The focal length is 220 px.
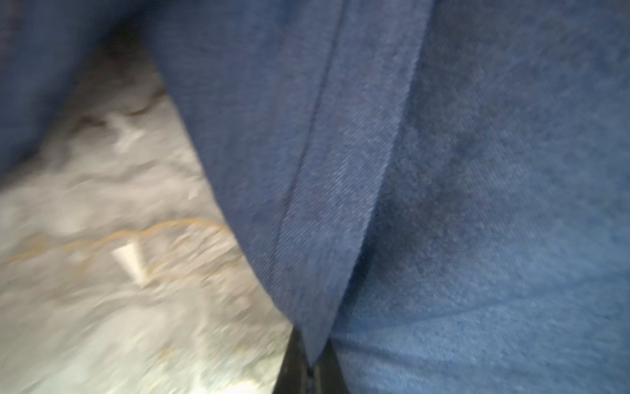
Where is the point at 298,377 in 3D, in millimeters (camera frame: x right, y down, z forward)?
(-3, 47, 64)

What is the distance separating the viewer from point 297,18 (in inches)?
2.81

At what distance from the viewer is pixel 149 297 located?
94mm

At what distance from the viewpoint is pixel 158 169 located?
0.279 feet

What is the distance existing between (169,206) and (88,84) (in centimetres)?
4.9

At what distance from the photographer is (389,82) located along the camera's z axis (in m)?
0.070

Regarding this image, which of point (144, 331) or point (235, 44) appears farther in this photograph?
point (144, 331)

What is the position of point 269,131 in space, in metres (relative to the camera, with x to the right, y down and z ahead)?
(-0.015, -0.024, 0.080)

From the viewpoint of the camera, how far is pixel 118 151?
83mm

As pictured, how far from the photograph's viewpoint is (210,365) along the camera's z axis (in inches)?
3.93

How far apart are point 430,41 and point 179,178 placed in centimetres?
9.7

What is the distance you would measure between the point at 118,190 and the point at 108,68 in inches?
1.63

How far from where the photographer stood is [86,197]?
0.086m

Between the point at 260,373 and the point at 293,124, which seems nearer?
the point at 293,124

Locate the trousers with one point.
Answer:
[477, 171]

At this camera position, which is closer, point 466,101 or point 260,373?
point 466,101

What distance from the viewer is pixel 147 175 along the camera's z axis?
0.085m
